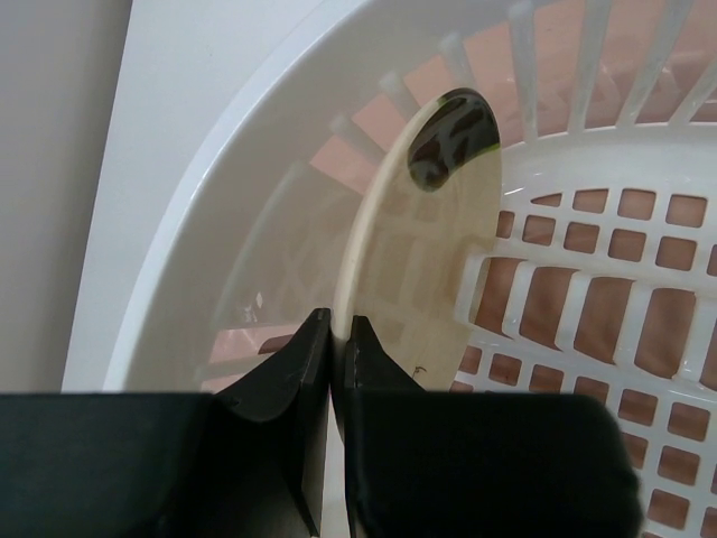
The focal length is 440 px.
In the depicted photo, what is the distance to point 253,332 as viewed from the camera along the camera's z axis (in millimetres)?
193

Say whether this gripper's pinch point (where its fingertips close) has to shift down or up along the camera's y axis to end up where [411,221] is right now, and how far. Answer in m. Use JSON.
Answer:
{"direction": "up", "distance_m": 0.036}

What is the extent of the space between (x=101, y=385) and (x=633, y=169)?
42.3 cm

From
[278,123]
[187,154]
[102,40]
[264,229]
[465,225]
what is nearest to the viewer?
[278,123]

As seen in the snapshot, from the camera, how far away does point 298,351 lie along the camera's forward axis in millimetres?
106

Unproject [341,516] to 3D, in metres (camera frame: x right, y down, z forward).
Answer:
(-0.011, 0.152, 0.273)

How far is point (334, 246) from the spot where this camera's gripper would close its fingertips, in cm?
6.9

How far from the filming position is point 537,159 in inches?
9.22

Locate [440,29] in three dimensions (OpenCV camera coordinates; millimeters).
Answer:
(25, -73, 132)

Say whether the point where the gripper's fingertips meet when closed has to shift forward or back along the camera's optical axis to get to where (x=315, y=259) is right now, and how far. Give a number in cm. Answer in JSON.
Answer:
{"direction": "forward", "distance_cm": 5.8}

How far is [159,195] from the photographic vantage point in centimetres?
36.0

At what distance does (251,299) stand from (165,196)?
0.732 ft

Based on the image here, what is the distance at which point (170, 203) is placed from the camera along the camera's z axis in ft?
0.457

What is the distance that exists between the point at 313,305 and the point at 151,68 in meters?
0.280

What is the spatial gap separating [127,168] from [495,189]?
1.028ft

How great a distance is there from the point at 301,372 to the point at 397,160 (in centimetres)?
6.2

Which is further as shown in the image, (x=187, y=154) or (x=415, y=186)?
(x=187, y=154)

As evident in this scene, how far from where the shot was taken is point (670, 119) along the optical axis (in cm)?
19.5

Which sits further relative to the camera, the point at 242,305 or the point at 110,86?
the point at 110,86

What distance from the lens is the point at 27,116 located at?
1.149 ft

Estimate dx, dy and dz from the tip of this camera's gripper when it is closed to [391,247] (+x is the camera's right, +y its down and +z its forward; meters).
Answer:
(0.018, -0.026, 0.006)

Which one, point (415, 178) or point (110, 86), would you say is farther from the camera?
point (110, 86)

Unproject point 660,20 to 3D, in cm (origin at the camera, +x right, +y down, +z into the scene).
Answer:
(9.4, -7.8, 13.5)

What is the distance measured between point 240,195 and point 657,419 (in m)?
0.223

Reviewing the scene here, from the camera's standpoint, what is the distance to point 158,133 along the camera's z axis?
363 mm

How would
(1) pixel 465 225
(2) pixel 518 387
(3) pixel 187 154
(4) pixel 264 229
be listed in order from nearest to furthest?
1. (4) pixel 264 229
2. (1) pixel 465 225
3. (2) pixel 518 387
4. (3) pixel 187 154

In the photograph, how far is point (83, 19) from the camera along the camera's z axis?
1.223ft
